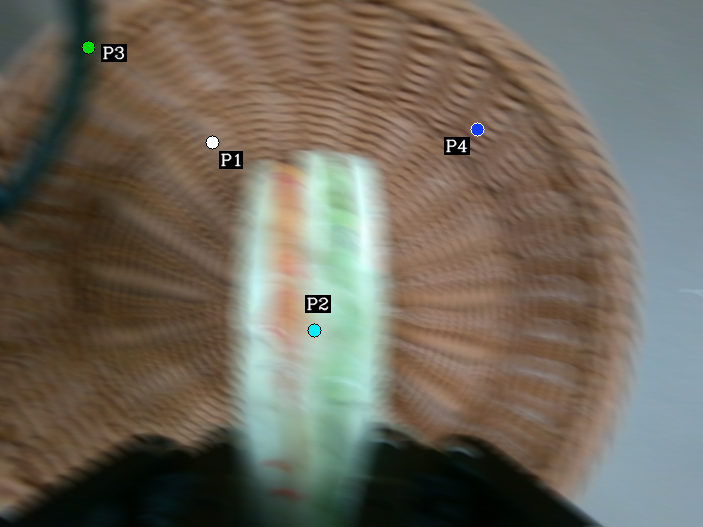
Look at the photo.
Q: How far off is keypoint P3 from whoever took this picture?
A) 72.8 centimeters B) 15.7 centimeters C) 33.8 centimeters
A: B
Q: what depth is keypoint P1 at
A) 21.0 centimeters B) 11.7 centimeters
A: A
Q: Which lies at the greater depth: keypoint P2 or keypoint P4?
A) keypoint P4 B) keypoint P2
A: A
